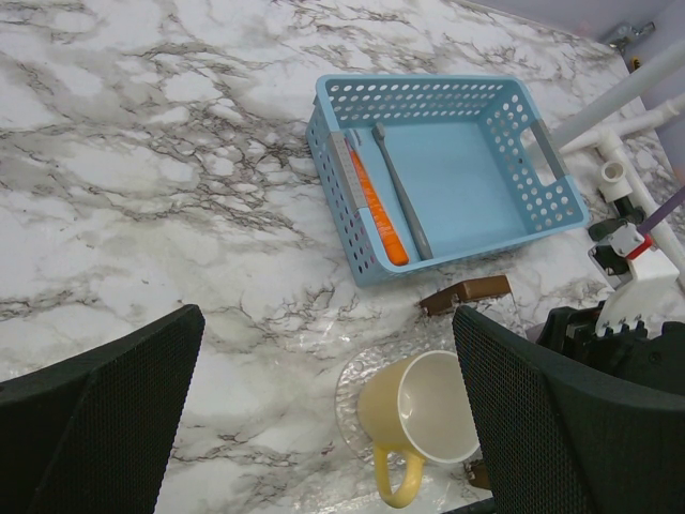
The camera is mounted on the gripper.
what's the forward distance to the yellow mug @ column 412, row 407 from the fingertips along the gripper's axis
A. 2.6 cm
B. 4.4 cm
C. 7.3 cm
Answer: C.
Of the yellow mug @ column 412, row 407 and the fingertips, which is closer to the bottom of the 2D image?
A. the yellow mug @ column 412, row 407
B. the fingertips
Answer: A.
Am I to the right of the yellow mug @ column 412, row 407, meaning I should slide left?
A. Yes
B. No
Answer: B.
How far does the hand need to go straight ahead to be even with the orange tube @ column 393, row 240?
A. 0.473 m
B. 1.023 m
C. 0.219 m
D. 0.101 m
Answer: C.
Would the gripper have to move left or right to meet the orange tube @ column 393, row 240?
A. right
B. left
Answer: A.
